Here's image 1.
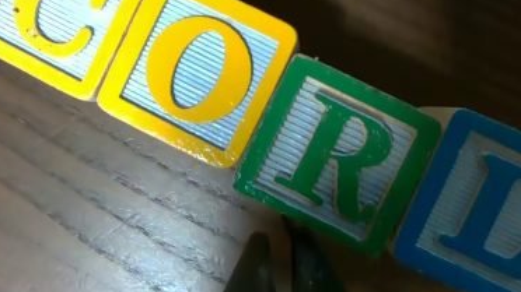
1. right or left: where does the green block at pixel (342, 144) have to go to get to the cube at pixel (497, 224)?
right
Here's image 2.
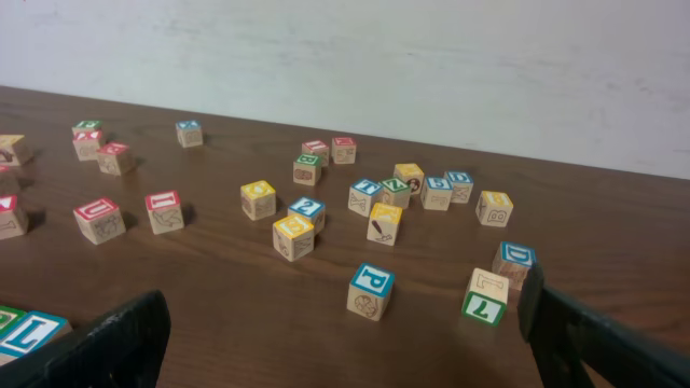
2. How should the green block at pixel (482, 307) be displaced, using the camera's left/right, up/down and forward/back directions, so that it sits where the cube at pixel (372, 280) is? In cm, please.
9 centimeters to the left, 2 centimeters up, 0 centimeters back
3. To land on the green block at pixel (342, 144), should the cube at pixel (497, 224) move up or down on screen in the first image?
up
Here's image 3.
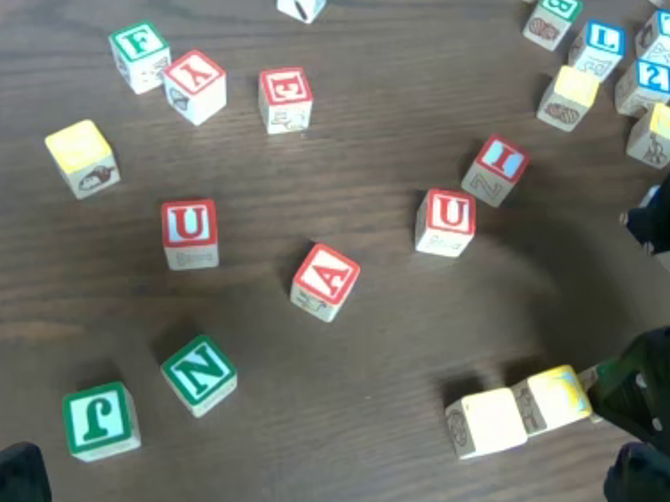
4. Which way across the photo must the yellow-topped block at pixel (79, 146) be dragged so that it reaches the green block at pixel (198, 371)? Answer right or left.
right
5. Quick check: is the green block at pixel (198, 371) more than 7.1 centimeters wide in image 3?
no
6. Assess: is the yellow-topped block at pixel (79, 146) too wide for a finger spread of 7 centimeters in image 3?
no
